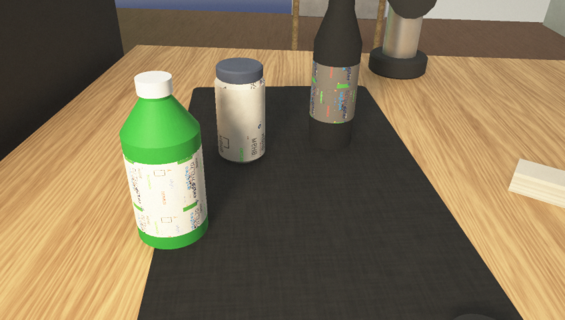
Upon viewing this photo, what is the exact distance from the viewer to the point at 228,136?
0.518m

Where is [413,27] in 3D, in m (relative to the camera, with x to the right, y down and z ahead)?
(0.242, -0.245, 0.788)

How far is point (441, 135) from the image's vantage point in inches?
24.49

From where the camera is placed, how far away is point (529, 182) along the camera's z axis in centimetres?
48.8

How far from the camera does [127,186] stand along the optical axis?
494mm

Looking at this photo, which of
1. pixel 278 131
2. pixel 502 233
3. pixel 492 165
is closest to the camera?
pixel 502 233

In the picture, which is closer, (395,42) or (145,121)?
(145,121)

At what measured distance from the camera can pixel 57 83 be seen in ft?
2.375

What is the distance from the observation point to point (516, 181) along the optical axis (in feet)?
1.626

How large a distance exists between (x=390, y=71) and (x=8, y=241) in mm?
665

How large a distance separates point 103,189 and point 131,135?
166 mm

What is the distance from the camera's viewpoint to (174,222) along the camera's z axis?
390 millimetres

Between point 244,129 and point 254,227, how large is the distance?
0.130 m

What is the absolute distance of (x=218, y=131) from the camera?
0.528 m

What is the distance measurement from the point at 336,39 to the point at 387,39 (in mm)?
355

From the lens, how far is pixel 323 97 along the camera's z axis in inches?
21.28

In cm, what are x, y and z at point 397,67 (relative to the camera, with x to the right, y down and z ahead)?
(21.7, -17.4, 80.3)

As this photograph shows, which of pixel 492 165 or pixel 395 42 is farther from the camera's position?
pixel 395 42

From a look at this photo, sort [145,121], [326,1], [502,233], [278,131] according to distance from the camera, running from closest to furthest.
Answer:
[145,121]
[502,233]
[278,131]
[326,1]

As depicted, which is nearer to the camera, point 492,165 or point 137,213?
point 137,213

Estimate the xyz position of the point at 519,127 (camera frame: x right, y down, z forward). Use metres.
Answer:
(0.362, -0.049, 0.651)

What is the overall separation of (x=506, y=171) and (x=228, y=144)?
1.154ft

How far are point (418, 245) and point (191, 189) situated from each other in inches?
8.86
